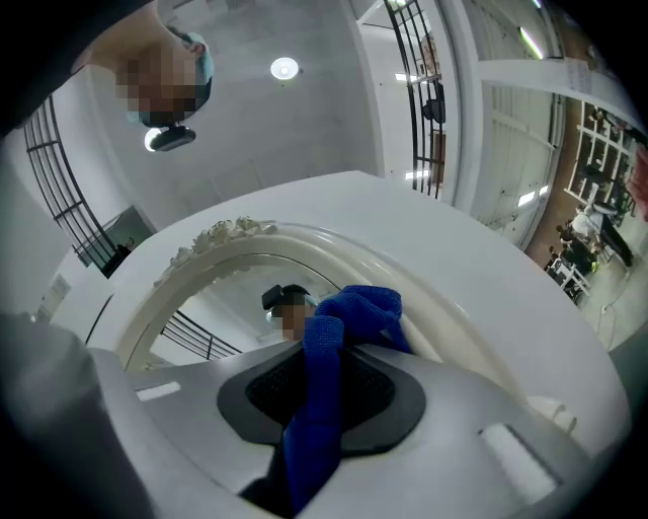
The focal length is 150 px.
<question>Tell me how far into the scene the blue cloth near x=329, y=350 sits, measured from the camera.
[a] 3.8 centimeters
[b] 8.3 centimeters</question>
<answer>[b] 8.3 centimeters</answer>
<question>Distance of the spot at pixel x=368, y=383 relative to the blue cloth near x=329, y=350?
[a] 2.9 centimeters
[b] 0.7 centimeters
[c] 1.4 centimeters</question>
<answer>[a] 2.9 centimeters</answer>
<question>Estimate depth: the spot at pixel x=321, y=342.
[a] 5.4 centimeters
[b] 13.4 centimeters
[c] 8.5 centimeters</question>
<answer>[c] 8.5 centimeters</answer>
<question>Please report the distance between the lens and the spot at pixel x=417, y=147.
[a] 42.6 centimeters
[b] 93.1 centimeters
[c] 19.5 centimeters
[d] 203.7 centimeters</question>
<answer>[d] 203.7 centimeters</answer>
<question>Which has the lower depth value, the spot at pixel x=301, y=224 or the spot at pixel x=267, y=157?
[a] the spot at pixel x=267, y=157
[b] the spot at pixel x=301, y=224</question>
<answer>[b] the spot at pixel x=301, y=224</answer>
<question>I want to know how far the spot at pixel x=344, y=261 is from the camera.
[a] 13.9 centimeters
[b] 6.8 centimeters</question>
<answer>[a] 13.9 centimeters</answer>
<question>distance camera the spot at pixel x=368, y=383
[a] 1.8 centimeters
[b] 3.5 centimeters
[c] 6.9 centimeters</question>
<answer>[c] 6.9 centimeters</answer>
